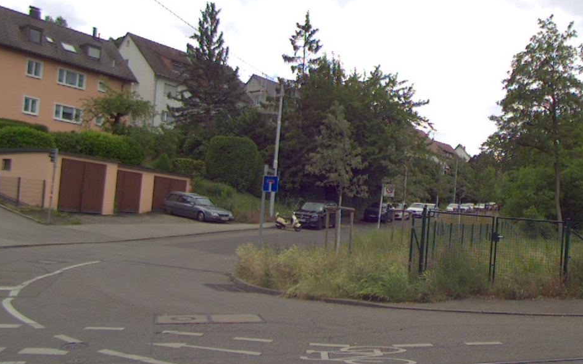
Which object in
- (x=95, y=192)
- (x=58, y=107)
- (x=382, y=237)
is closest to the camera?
(x=382, y=237)

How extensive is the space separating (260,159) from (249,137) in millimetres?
2353

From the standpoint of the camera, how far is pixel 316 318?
8856 mm

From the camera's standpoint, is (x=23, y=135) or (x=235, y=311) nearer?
(x=235, y=311)

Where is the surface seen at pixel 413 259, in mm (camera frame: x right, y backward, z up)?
(2750, -13386, -1665)

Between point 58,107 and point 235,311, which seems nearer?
point 235,311

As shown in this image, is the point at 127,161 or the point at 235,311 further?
the point at 127,161

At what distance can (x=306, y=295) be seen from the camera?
12.1 metres

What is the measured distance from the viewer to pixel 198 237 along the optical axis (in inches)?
985

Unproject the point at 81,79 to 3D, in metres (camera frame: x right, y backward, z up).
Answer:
(-17.20, -52.92, 8.09)

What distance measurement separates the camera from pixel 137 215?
1230 inches

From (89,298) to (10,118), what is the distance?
36252mm

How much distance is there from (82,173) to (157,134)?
21.6 m

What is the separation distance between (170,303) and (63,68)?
46.2 m

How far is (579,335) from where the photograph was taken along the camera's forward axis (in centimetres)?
782

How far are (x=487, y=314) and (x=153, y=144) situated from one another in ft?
155

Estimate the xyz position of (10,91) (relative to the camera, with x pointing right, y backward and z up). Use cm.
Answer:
(-2108, -4886, 655)

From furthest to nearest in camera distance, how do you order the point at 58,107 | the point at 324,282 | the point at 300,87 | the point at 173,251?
the point at 58,107 > the point at 300,87 > the point at 173,251 > the point at 324,282

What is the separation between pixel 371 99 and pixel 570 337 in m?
42.1

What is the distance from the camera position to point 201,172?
42065 millimetres

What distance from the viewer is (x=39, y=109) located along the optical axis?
165ft

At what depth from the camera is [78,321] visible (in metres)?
8.29

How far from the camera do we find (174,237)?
2462 cm
